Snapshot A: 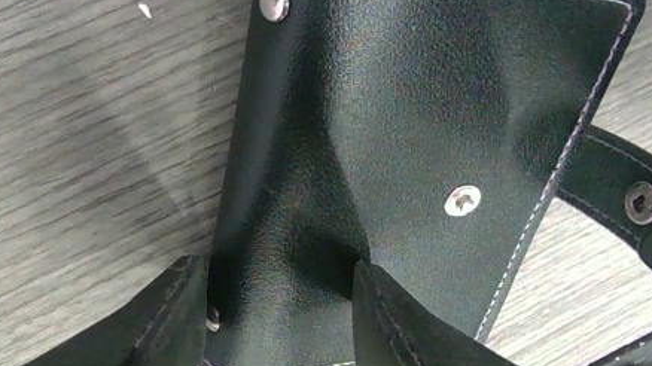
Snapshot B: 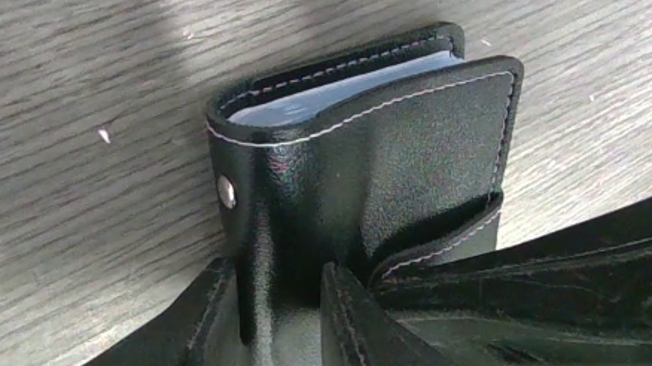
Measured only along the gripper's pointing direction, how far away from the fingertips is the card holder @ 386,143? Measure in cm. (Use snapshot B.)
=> 1.3 cm
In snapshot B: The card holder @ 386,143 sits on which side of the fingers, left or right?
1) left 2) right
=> 2
